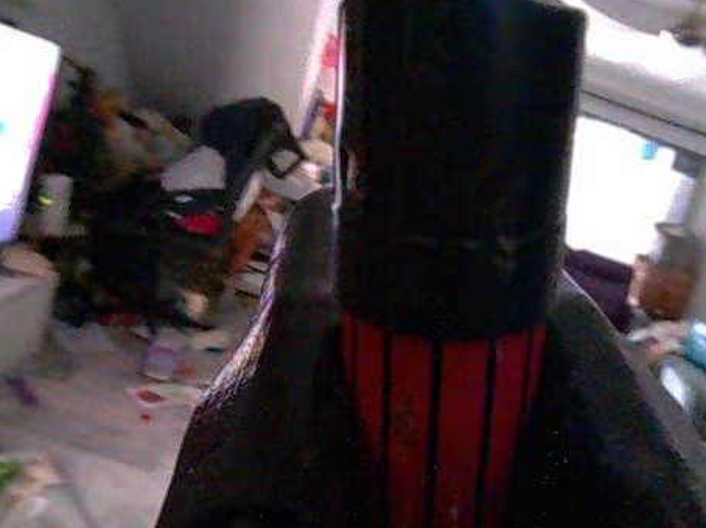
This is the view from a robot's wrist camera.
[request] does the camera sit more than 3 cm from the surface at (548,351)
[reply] Yep.
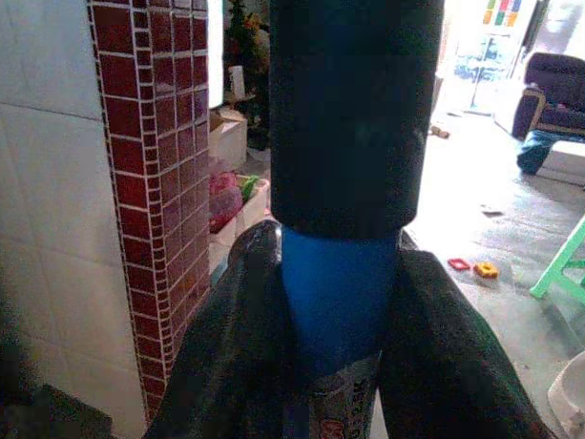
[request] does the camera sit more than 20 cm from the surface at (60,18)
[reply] Yep.
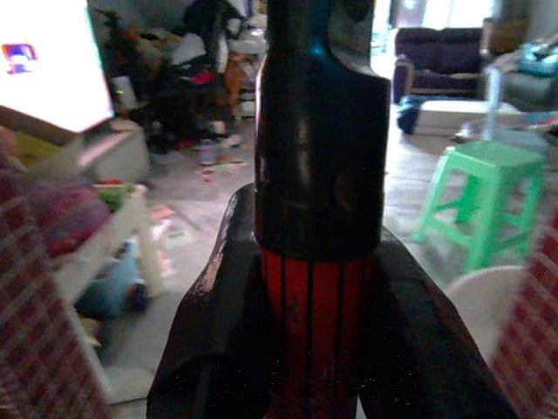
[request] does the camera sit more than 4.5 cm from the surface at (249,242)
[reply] Yep.
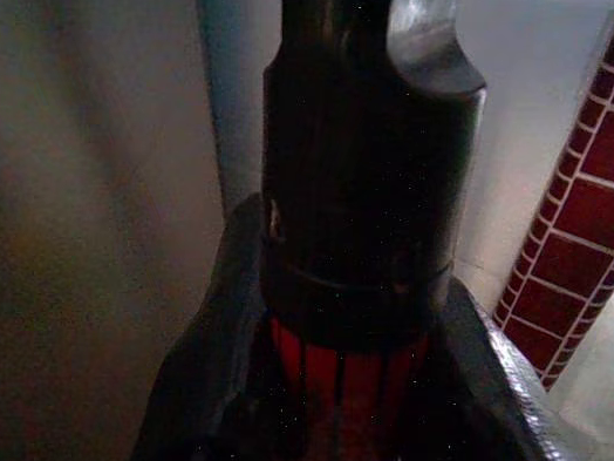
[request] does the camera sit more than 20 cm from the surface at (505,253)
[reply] Yep.
